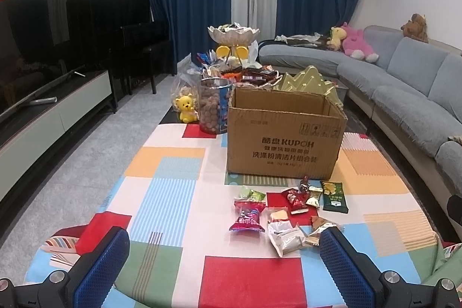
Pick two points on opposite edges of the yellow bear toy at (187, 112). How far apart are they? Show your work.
True size: about 8.7 cm
Edges: (182, 96), (190, 122)
Apparent size = sqrt((190 - 182)^2 + (122 - 96)^2) = 27 px
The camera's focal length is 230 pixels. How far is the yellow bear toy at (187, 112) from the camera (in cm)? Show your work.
Distance = focal length * true size / apparent size = 230 * 8.7 / 27 = 74.1 cm
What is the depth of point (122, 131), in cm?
157.6
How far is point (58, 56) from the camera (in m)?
1.326
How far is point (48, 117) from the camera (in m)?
1.038
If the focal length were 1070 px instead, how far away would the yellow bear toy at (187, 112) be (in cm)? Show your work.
Distance = focal length * true size / apparent size = 1070 * 8.7 / 27 = 344.8 cm
